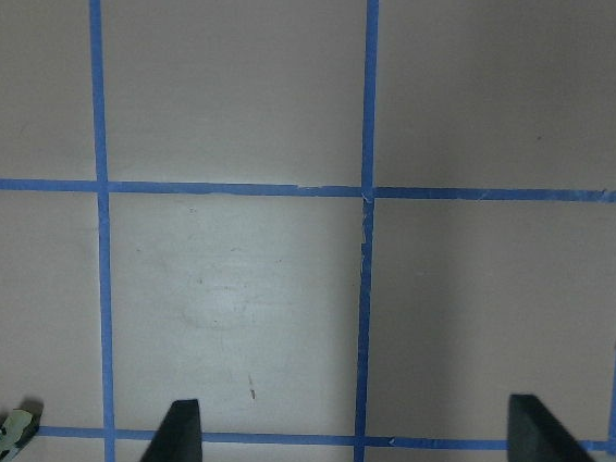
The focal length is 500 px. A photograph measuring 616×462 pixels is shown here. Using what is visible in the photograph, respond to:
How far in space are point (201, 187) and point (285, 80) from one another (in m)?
0.12

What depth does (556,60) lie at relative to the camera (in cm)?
43.4

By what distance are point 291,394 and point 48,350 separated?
9.21 inches

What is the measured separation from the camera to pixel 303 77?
17.37 inches

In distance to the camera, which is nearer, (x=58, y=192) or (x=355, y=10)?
(x=355, y=10)

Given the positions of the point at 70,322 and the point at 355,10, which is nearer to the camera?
the point at 355,10

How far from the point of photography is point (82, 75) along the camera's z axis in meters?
0.45

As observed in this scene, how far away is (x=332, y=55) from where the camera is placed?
0.44 meters

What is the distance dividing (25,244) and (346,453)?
361 millimetres

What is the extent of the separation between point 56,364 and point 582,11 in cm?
57.3

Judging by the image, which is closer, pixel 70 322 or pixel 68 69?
pixel 68 69

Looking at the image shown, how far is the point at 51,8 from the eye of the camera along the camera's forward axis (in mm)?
438

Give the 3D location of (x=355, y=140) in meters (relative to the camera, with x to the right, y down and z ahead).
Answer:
(0.042, -0.080, 0.448)

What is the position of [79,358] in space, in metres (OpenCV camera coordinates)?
(-0.216, 0.121, 0.481)

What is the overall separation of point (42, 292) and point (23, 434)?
13.3 cm

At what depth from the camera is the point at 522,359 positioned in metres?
0.47

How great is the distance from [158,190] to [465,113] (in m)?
0.28

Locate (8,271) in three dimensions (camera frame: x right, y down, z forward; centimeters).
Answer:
(-27.9, 3.7, 47.1)

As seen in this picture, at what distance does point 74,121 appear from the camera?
451 millimetres

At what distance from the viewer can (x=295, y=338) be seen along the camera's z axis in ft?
1.56

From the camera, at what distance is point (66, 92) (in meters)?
0.45
